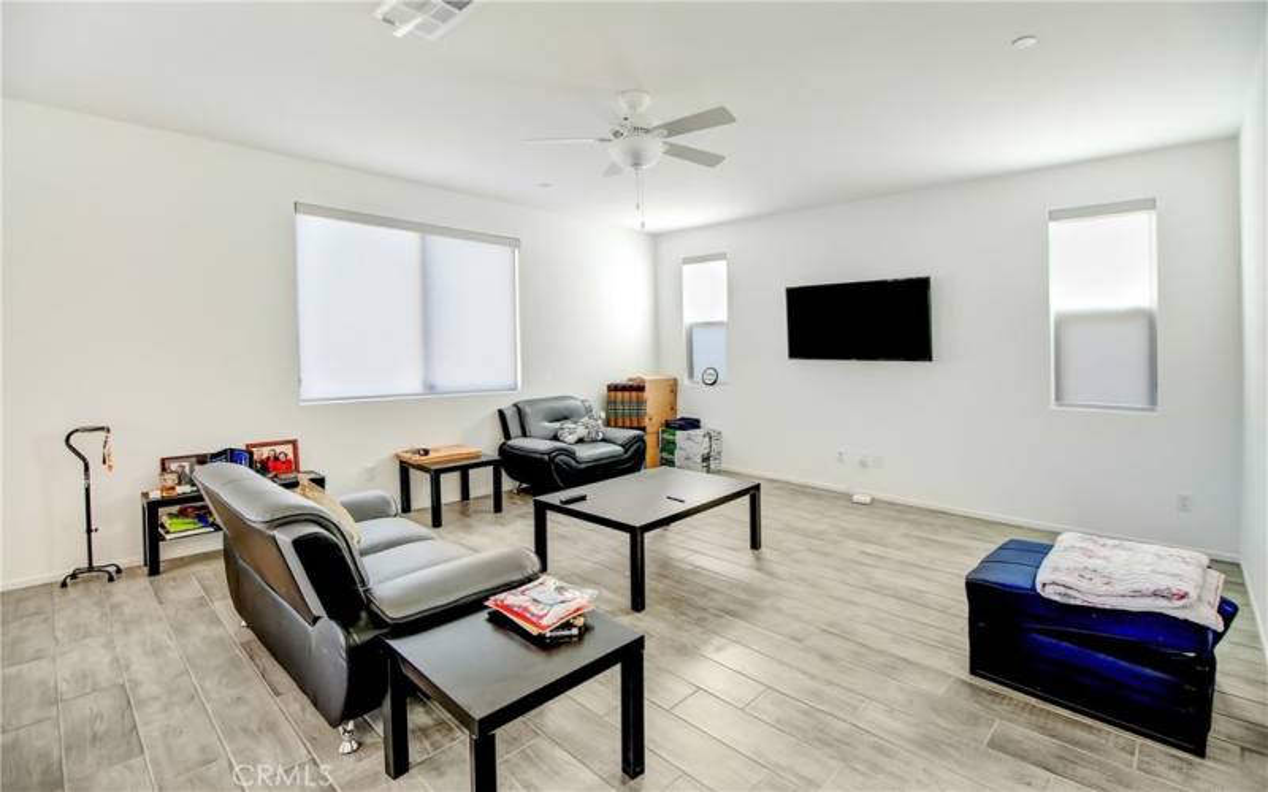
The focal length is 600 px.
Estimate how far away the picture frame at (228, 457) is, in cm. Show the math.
Edges: (209, 455), (253, 462)
Physical size ≈ 30.1 cm
Size in the image = √((253 − 209)² + (462 − 455)²) = 45 px
Depth = focal length × physical size / size in the image = 600 × 30.1 / 45 = 401.3 cm
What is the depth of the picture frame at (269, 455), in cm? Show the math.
Edges: (244, 447), (299, 447)
Physical size ≈ 39.6 cm
Size in the image = 299 − 244 = 55 px
Depth = focal length × physical size / size in the image = 600 × 39.6 / 55 = 432.0 cm
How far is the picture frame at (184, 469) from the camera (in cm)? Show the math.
Edges: (159, 466), (208, 462)
Physical size ≈ 32.3 cm
Size in the image = √((208 − 159)² + (466 − 462)²) = 49 px
Depth = focal length × physical size / size in the image = 600 × 32.3 / 49 = 395.5 cm
